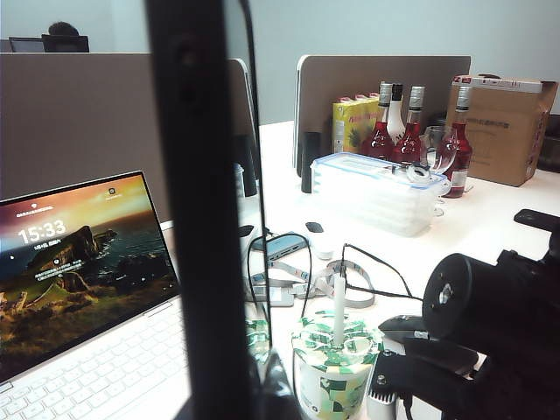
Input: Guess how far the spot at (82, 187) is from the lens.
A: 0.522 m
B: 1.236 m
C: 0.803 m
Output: A
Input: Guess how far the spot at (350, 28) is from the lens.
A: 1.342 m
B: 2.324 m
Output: B
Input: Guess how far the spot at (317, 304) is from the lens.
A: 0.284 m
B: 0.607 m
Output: B
